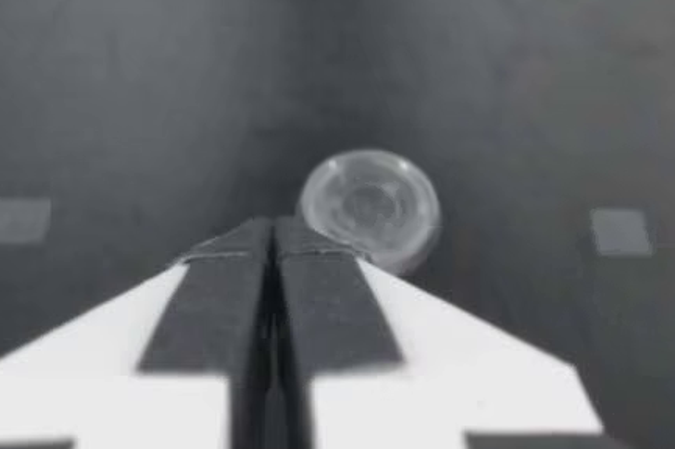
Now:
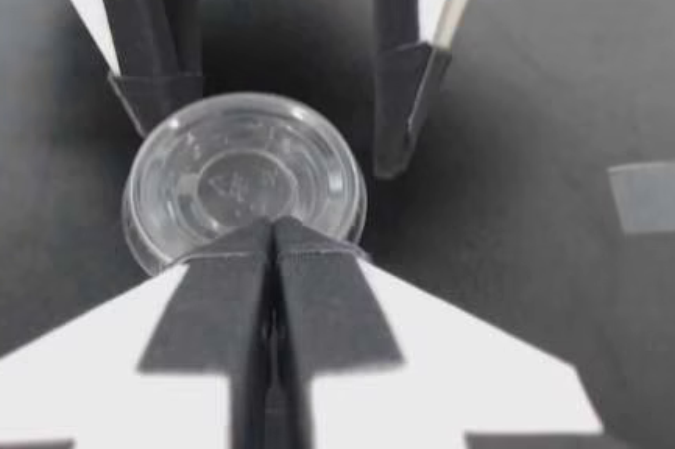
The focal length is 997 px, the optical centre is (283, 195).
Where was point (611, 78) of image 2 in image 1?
[599, 156]
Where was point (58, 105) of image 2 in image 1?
[243, 154]
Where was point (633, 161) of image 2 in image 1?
[608, 209]
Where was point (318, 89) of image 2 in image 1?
[409, 153]
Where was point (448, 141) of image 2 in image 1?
[490, 190]
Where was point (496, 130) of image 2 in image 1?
[522, 185]
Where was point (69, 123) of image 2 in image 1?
[250, 166]
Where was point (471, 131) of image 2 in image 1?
[506, 185]
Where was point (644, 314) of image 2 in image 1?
[607, 301]
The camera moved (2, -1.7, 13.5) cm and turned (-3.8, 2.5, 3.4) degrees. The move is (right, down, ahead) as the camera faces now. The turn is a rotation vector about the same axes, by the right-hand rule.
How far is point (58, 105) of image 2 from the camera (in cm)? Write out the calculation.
Same point in image 1: (243, 154)
Lens distortion: small
With the camera's turn undone = (243, 154) rotated by (3.8, -2.5, -3.4) degrees = (195, 91)
Disparity in x = 195 - 58 = 137 px
Pixels from centre = 195 - 283 = -88 px
Depth = (focal length * move right - pixels from centre * move ahead) / disparity = (997 * 2 - (-88) * 13.5) / 137 = (1994 - (-1188)) / 137 = 3182 / 137 = 23.2 cm
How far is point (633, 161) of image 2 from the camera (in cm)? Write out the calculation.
Same point in image 1: (608, 209)
Lens distortion: small
With the camera's turn undone = (608, 209) rotated by (3.8, -2.5, -3.4) degrees = (559, 125)
Disparity in x = 559 - 633 = -74 px
Pixels from centre = 559 - 283 = 276 px
Depth = (focal length * move right - pixels from centre * move ahead) / disparity = (997 * 2 - 276 * 13.5) / (-74) = (1994 - 3726) / (-74) = -1732 / (-74) = 23.4 cm
